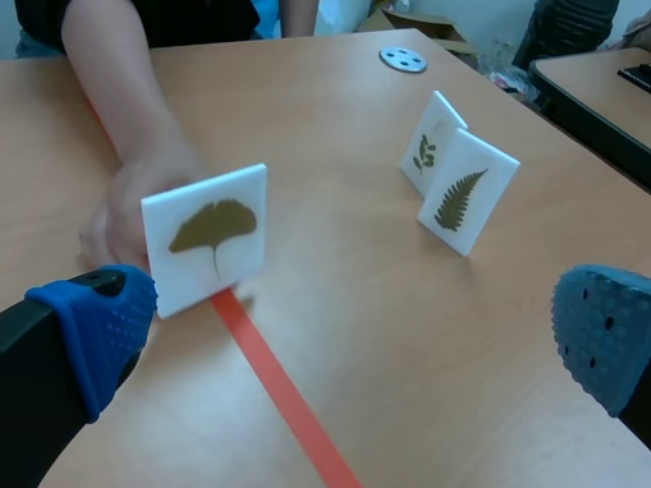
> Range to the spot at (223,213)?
About 328 mm from the camera.
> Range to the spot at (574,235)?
About 562 mm from the camera.
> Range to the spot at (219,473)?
About 300 mm from the camera.
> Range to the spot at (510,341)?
About 430 mm from the camera.
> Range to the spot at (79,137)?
About 488 mm from the camera.
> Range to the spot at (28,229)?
About 397 mm from the camera.
